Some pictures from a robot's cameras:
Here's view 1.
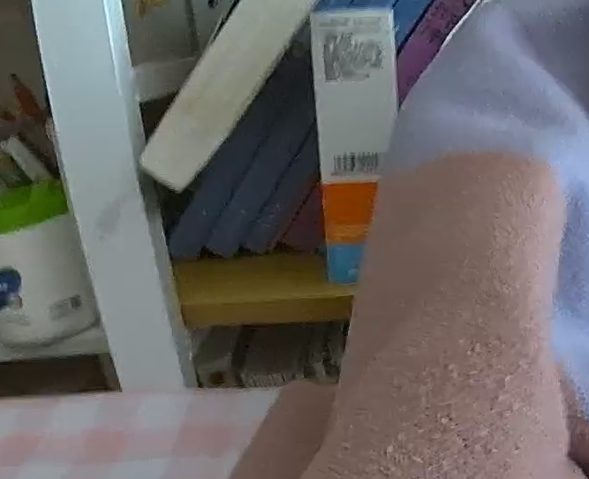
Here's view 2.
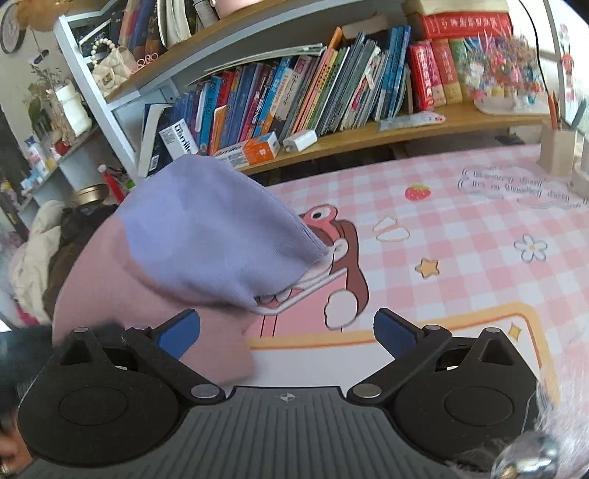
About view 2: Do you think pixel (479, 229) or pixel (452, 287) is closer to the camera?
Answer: pixel (452, 287)
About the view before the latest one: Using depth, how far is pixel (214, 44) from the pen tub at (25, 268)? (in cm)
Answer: 20.9
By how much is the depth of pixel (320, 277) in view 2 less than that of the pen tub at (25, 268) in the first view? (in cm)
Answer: 11.1
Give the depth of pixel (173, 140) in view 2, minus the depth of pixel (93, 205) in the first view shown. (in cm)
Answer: 20.8
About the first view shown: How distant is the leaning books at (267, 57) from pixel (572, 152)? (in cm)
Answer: 16.3
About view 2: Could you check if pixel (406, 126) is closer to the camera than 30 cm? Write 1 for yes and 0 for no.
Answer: 0
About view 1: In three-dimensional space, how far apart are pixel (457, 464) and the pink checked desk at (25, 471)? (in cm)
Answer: 24.8
